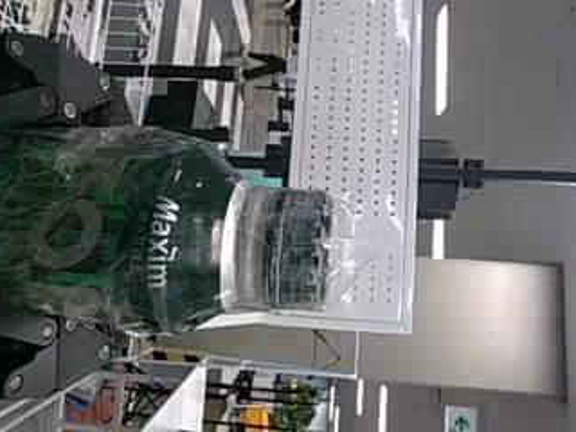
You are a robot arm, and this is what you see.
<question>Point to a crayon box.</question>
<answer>not found</answer>
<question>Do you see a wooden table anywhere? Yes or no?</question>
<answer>no</answer>
